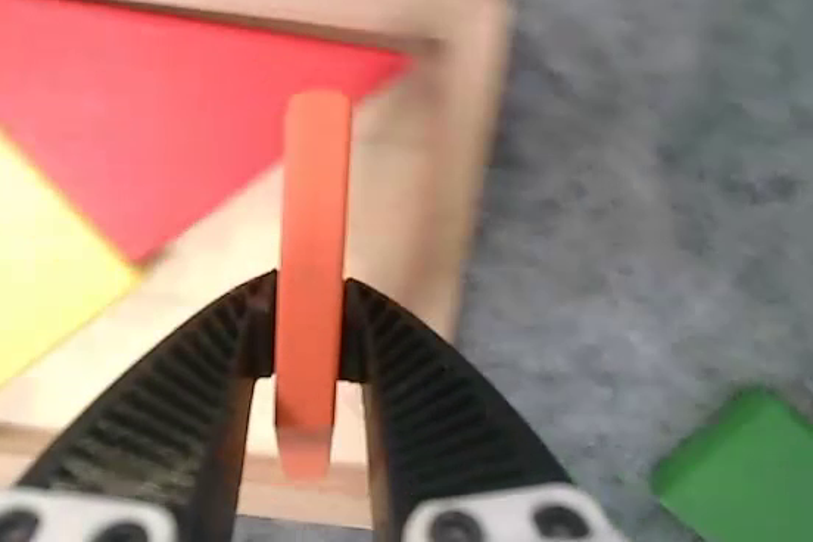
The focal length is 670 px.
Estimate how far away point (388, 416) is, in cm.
9.1
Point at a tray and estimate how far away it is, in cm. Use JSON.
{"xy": [460, 28], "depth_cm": 12.0}
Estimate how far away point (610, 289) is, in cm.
14.7
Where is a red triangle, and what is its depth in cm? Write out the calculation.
Pixel: (122, 117)
Opposite edges: (103, 234), (140, 9)
Apparent size = √((140 - 103)² + (234 - 9)²) = 228 px
Physical size ≈ 4.3 cm
Distance = focal length · physical size / apparent size = 670 · 4.3 / 228 = 12.6 cm
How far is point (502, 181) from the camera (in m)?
0.140
